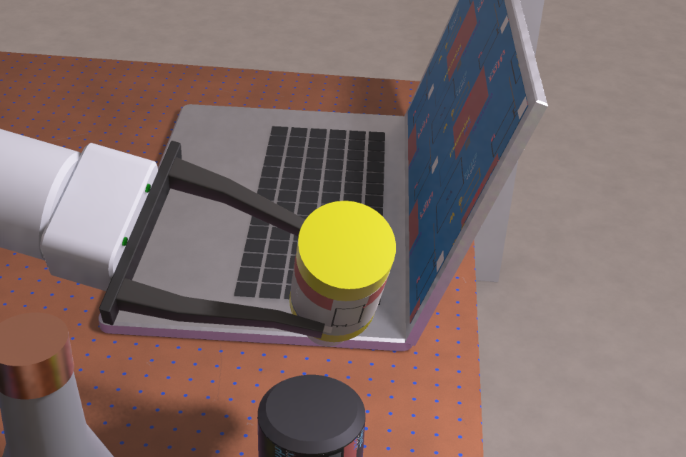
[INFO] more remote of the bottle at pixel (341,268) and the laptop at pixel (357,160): The laptop
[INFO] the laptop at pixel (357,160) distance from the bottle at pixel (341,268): 43.5 centimetres
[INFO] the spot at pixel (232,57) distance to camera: 294.6 centimetres
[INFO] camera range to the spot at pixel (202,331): 70.0 centimetres
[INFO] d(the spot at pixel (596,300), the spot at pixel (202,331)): 148.8 centimetres
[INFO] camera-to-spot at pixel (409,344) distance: 70.0 centimetres
